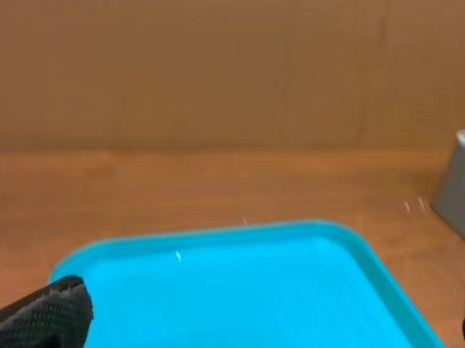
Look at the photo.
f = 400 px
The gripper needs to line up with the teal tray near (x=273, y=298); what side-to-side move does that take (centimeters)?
0.5 left
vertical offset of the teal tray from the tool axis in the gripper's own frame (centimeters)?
19.9 down
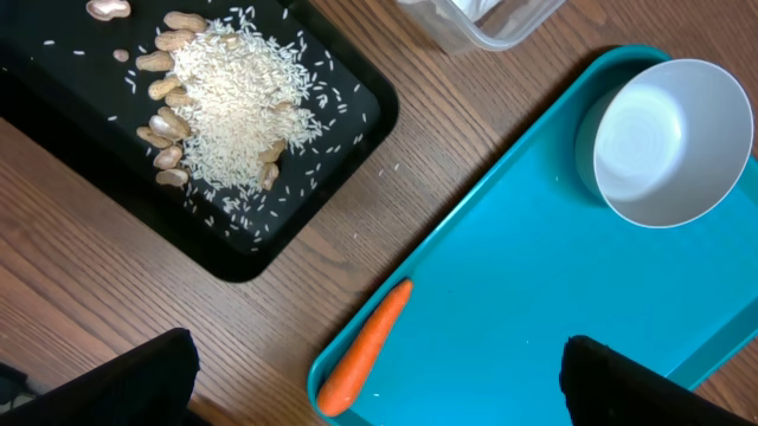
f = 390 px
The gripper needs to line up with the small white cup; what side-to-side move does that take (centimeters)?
23.7 right
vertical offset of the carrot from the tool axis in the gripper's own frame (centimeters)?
20.3 down
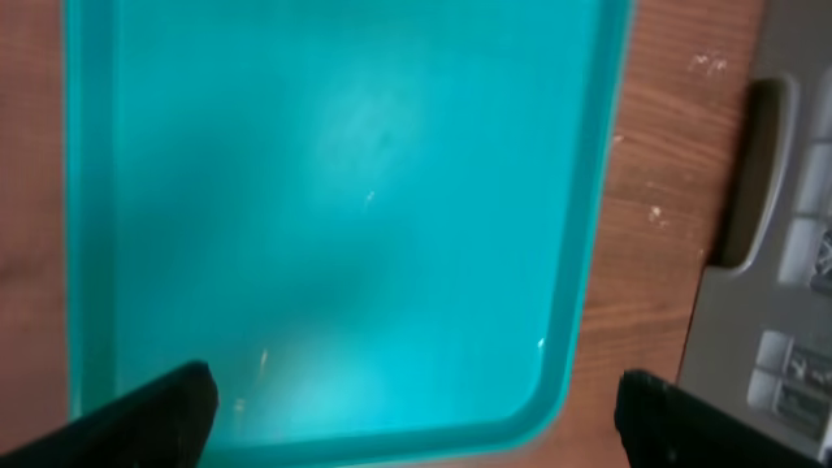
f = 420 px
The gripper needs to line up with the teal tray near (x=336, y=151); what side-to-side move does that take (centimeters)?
4.6 left
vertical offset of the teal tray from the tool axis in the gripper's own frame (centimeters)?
0.9 up
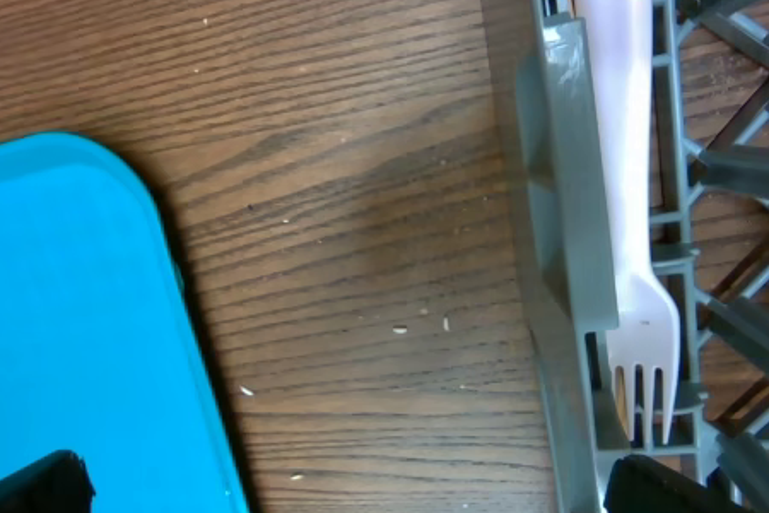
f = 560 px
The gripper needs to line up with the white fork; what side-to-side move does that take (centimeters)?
8.2 right
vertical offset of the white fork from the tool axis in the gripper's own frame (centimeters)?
6.0 up
